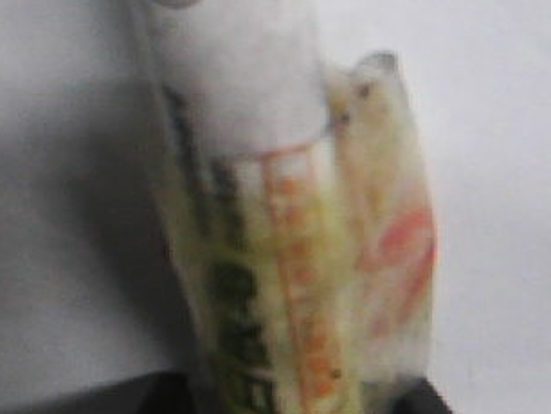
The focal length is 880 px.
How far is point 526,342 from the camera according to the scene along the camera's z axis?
0.12 m

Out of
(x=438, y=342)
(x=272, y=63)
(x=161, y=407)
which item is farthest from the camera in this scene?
(x=438, y=342)

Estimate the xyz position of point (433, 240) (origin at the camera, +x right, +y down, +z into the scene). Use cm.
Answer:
(1.9, 0.4, 10.6)

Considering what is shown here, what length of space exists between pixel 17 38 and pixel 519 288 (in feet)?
0.23

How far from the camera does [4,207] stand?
0.342 ft

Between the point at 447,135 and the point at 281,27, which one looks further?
the point at 447,135

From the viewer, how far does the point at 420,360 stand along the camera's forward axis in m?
0.12

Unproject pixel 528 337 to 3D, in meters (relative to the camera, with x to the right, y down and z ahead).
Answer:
(0.035, 0.018, 0.124)

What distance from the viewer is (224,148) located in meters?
0.07

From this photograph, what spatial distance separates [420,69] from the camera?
10.1 centimetres

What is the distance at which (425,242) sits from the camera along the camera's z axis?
10.4cm

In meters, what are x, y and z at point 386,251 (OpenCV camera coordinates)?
(0.012, 0.005, 0.096)

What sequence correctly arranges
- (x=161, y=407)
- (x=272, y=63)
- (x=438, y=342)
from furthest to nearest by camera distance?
(x=438, y=342) > (x=161, y=407) > (x=272, y=63)

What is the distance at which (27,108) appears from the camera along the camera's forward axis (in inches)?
3.89

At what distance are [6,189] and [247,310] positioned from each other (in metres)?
0.04

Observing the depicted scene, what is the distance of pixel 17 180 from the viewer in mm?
102

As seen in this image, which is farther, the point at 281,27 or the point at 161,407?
the point at 161,407

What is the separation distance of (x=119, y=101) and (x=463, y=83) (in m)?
0.04

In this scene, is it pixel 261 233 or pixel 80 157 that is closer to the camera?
pixel 261 233

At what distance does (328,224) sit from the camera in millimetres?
78

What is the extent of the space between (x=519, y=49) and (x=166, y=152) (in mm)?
47

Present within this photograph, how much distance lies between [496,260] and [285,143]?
0.176ft
